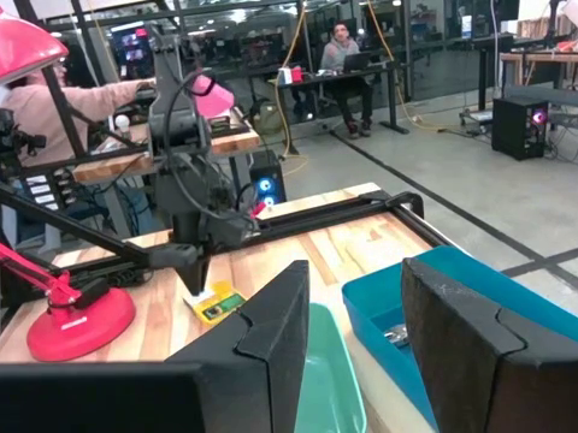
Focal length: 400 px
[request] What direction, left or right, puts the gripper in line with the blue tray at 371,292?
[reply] right
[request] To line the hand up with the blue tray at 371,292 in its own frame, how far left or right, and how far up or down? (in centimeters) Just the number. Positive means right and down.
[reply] 5.1, 23.0
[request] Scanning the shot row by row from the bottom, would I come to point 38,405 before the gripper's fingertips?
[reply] yes
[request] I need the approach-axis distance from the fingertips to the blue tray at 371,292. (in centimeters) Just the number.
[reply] 36.7
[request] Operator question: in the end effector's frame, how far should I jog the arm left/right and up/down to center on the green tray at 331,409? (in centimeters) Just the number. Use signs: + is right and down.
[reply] -0.4, 28.5
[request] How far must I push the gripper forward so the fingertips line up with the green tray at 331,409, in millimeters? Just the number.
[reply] 223
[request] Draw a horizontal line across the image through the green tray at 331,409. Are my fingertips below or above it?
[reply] above
